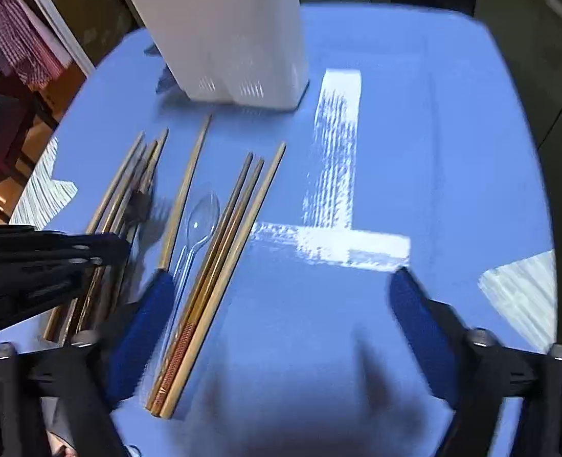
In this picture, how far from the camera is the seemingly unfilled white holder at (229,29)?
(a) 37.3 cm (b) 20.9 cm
(b) 20.9 cm
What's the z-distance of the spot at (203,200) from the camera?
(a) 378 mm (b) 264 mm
(b) 264 mm
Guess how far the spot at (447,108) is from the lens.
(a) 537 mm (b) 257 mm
(b) 257 mm
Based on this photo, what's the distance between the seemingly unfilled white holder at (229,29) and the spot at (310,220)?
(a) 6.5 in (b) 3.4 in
(a) 6.5 in
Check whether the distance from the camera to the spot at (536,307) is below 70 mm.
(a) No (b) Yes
(a) No
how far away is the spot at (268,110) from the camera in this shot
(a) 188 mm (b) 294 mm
(b) 294 mm
